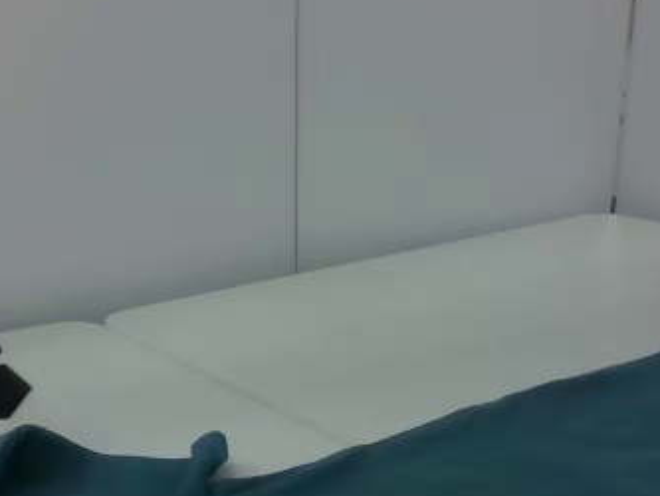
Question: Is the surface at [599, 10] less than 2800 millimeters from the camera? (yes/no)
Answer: Yes.

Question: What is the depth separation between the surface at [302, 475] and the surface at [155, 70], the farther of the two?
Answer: 308 millimeters.

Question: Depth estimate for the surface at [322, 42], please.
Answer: 1012 millimeters.

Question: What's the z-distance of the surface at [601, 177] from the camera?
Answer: 1251 millimeters.

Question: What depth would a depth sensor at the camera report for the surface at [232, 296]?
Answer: 975 millimeters.

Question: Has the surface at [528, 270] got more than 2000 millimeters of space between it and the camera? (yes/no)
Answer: No.

